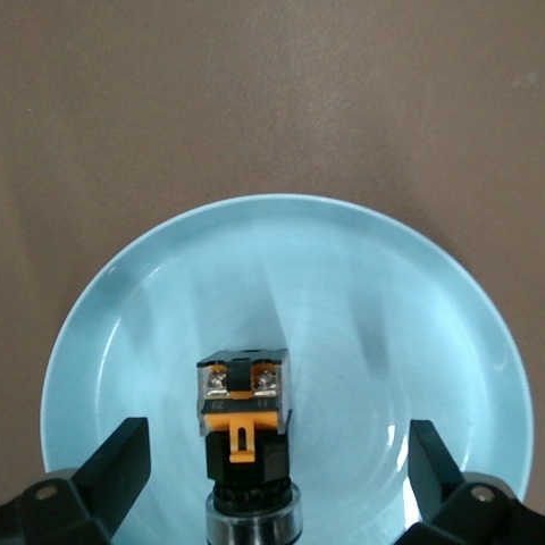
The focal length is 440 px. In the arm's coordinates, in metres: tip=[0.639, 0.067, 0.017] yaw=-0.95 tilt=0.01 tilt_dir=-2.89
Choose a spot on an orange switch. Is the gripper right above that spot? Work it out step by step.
Orange switch: pixel (244, 426)
Spot straight below the gripper: (279, 443)
Offset right in the image ≈ -0.010 m
Offset up in the image ≈ 0.013 m
Image right, in the arm's axes = (cos(yaw), sin(yaw)) = (cos(-0.95), sin(-0.95)) = (0.582, -0.813)
Image up, in the arm's axes = (-sin(yaw), cos(yaw)) = (0.813, 0.582)
Move = offset right * image right + offset up * image up = -0.010 * (0.582, -0.813) + 0.013 * (0.813, 0.582) = (0.005, 0.016) m
Goal = tip + move = (0.639, 0.067) + (0.005, 0.016) = (0.644, 0.083) m
Length of the move = sqrt(0.005^2 + 0.016^2) = 0.017 m
Lined up (within 0.02 m)? 0.017 < 0.02, so yes
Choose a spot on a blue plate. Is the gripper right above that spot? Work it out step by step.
Blue plate: pixel (281, 244)
Spot straight below the gripper: (279, 443)
Offset right in the image ≈ 0.001 m
Offset up in the image ≈ 0.074 m
Image right, in the arm's axes = (cos(yaw), sin(yaw)) = (cos(-0.95), sin(-0.95)) = (0.582, -0.813)
Image up, in the arm's axes = (-sin(yaw), cos(yaw)) = (0.813, 0.582)
Move = offset right * image right + offset up * image up = 0.001 * (0.582, -0.813) + 0.074 * (0.813, 0.582) = (0.061, 0.042) m
Goal = tip + move = (0.639, 0.067) + (0.061, 0.042) = (0.700, 0.109) m
Length of the move = sqrt(0.061^2 + 0.042^2) = 0.074 m
Lined up (within 0.02 m)? 0.074 >= 0.02, so no
